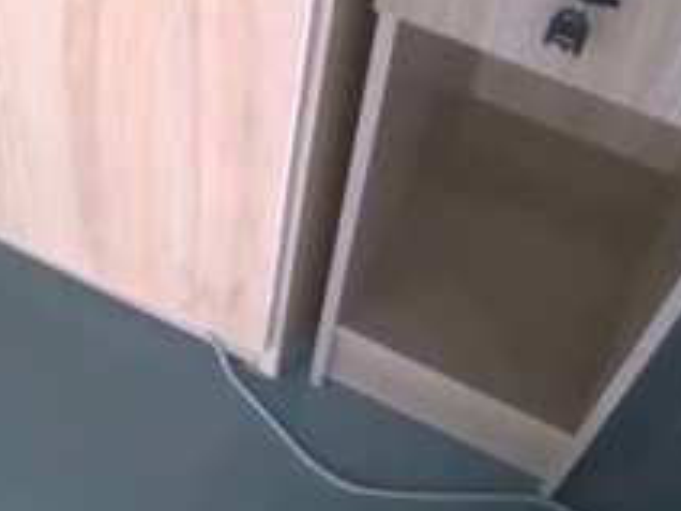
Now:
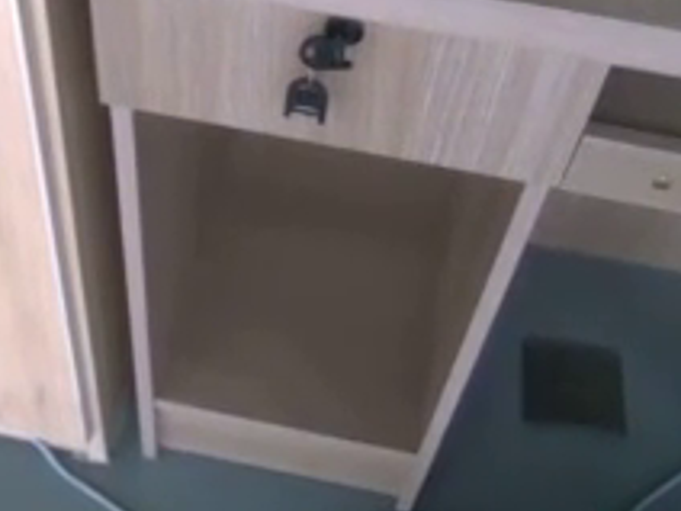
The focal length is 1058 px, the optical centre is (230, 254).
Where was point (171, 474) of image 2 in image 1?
[332, 403]
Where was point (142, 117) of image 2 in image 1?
[407, 29]
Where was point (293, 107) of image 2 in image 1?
[553, 37]
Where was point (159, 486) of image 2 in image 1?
[318, 412]
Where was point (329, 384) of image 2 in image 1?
[504, 351]
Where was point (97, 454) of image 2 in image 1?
[268, 368]
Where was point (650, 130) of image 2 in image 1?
out of view
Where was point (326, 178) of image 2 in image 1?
[541, 165]
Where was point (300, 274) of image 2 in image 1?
[497, 247]
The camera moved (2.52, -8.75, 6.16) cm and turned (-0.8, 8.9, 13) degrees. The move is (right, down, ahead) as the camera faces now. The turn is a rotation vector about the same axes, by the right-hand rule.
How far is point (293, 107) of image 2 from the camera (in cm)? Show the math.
Match in image 1: (553, 37)
Lens distortion: small
With the camera's turn undone = (553, 37) rotated by (0.8, -8.9, -13) degrees = (326, -19)
Parallax in y = -19 − 107 = -126 px
Pixels from centre = -19 − 254 = -273 px
Depth = (focal length × move down − pixels from centre × move ahead) ÷ parallax = (1058 × (-8.75) − (-273) × 6.16) ÷ (-126) = (-9257.5 − (-1681.68)) ÷ (-126) = -7575.82 ÷ (-126) = 60.1 cm
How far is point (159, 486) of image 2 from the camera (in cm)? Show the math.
Match in image 1: (318, 412)
Lens distortion: small
With the camera's turn undone = (318, 412) rotated by (0.8, -8.9, -13) degrees = (186, 391)
Parallax in y = 391 − 486 = -95 px
Pixels from centre = 391 − 254 = 137 px
Depth = (focal length × move down − pixels from centre × move ahead) ÷ parallax = (1058 × (-8.75) − 137 × 6.16) ÷ (-95) = (-9257.5 − 843.92) ÷ (-95) = -10101.42 ÷ (-95) = 106.3 cm
